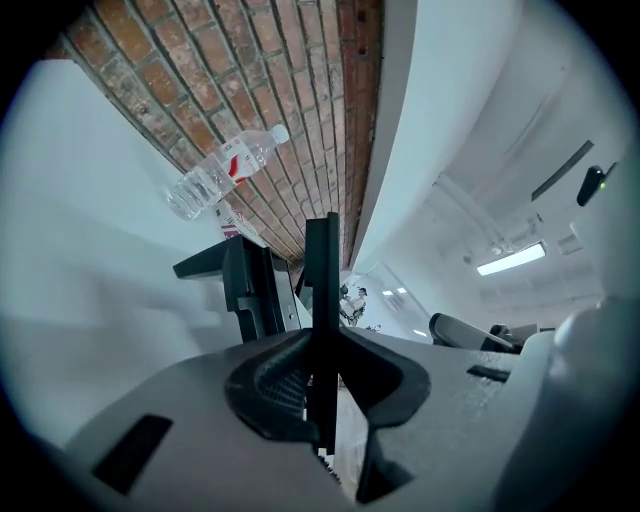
<question>Please report the distance between the lens and pixel [270, 125]. I need it in cm. No need to be exact.</question>
<answer>Its depth is about 33 cm.</answer>
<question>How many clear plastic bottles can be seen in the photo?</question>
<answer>One bottle</answer>
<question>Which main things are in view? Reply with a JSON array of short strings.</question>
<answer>["plastic bottle", "brick wall", "black gripper", "ceiling light", "white surface"]</answer>
<question>Find the distance between pixel [434, 190] and the camera. I need it in cm. No need to be exact.</question>
<answer>About 178 cm from the camera.</answer>
<question>whats closer to the camera the spot near [321, 291] or pixel [236, 171]</question>
<answer>Pretty sure it's the spot near [321, 291].</answer>
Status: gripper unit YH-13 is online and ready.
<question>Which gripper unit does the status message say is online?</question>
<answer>The gripper unit that is online is YH-13.</answer>
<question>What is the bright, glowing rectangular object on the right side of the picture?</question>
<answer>A ceiling light</answer>
